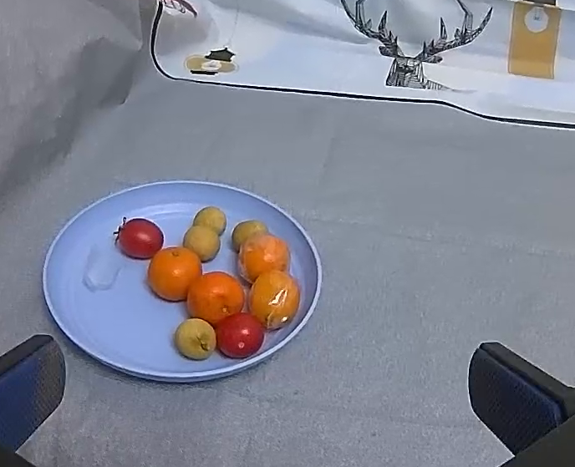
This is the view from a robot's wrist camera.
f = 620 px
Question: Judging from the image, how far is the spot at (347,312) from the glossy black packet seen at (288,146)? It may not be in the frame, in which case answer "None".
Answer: None

Question: Point to the blue plate. It may not be in the frame, in which case answer "None".
Answer: (99,331)

Question: How far off is the spot at (548,55) from whoever took this picture?
Answer: About 70.3 centimetres from the camera.

Question: Please verify whether the lens is less than 100 centimetres from the printed white cloth seen at (483,30). (yes/no)
It may not be in the frame, in which case answer "None".
Answer: yes

Question: Quick one: depth of the spot at (273,380)?
Answer: Estimated at 39.7 centimetres.

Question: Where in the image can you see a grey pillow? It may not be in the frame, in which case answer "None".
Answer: None

